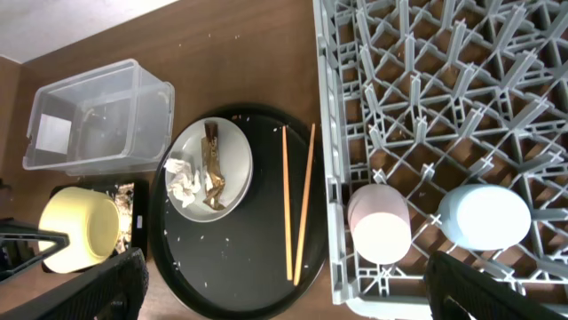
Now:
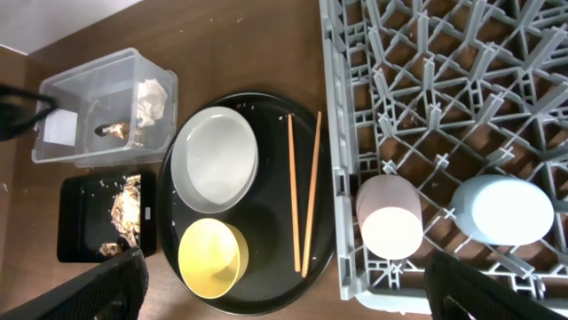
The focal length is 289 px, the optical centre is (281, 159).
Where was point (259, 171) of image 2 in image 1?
[253, 180]
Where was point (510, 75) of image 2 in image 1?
[489, 93]
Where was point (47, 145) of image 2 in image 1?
[39, 152]
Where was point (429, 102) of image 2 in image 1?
[416, 116]
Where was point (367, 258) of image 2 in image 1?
[358, 265]
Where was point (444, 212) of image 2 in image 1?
[431, 219]
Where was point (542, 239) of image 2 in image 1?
[520, 244]
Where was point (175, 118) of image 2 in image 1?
[170, 128]
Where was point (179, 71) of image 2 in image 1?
[176, 83]
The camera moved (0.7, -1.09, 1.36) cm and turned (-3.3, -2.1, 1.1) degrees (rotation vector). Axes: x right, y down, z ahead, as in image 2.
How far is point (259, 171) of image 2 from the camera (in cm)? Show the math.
Match in image 1: (253, 180)
Lens distortion: small
Without the rotation = (253, 180) rotated by (3.3, 2.1, -1.1) degrees = (264, 164)
Shift in y = 164 - 171 = -7 px, too small to triangulate
Estimated depth ≈ 48.1 cm
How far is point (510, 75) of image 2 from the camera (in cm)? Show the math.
Match in image 1: (489, 93)
Lens distortion: small
Without the rotation = (489, 93) rotated by (3.3, 2.1, -1.1) degrees = (507, 69)
Shift in y = 69 - 75 = -6 px, too small to triangulate
Estimated depth ≈ 34.4 cm
